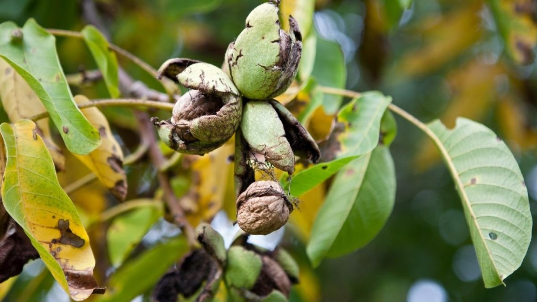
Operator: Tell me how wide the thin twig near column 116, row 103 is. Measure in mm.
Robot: 5 mm
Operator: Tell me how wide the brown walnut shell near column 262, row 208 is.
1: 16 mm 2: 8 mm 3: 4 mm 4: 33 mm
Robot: 4
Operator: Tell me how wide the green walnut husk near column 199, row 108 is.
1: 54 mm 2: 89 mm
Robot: 1
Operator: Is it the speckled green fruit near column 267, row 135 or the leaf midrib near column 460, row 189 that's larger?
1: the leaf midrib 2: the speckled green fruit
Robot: 1
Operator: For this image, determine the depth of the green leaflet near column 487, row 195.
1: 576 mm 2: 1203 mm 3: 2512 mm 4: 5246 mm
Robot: 1
